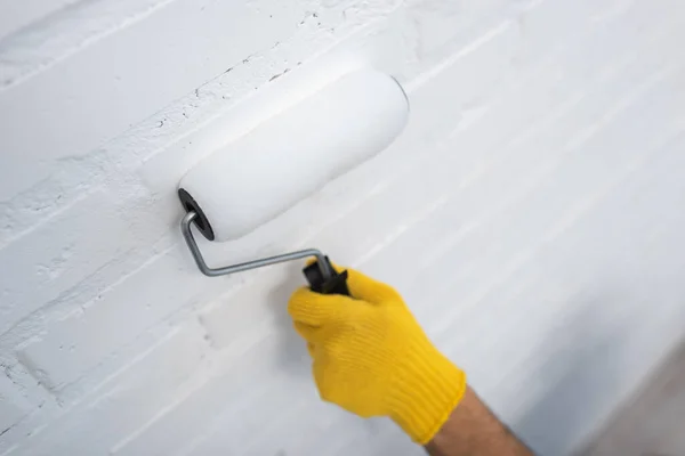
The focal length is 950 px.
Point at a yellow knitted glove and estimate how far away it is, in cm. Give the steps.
Location: (377, 357)
Edges: (301, 288), (445, 418)
Span in the image = sqrt((445 - 301)^2 + (418 - 288)^2) = 194 px
True span: about 15.3 cm
Depth = focal length * true span / span in the image = 950 * 15.3 / 194 = 74.9 cm
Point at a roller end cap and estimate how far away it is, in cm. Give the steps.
Location: (199, 211)
Edges: (179, 188), (212, 239)
Span in the image = sqrt((212 - 179)^2 + (239 - 188)^2) = 61 px
True span: about 3.9 cm
Depth = focal length * true span / span in the image = 950 * 3.9 / 61 = 60.7 cm
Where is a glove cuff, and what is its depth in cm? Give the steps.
Location: (425, 392)
Edges: (412, 439), (436, 349)
Span in the image = sqrt((436 - 412)^2 + (439 - 349)^2) = 93 px
True span: about 7.5 cm
Depth = focal length * true span / span in the image = 950 * 7.5 / 93 = 76.6 cm
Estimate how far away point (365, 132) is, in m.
0.627
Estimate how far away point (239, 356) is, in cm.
74.7
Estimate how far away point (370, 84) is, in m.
0.633
